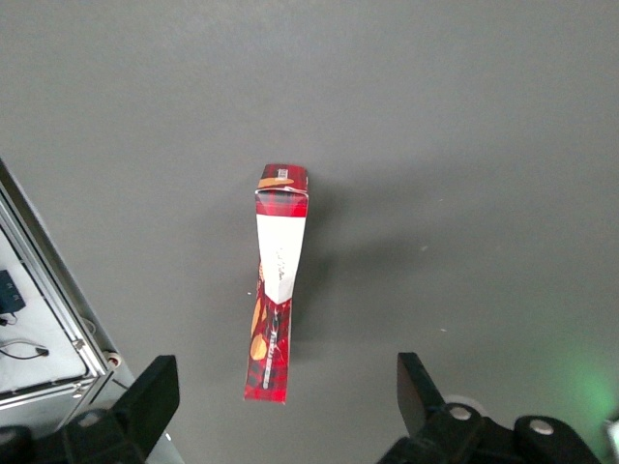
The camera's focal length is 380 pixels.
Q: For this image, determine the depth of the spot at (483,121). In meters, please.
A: approximately 0.367m
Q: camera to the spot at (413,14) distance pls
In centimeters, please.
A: approximately 33.4cm
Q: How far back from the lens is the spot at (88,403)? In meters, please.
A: approximately 1.377m
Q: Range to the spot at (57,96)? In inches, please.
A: approximately 14.1in
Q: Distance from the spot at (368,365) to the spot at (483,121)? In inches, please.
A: approximately 12.3in
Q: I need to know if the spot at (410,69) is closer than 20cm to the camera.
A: nope
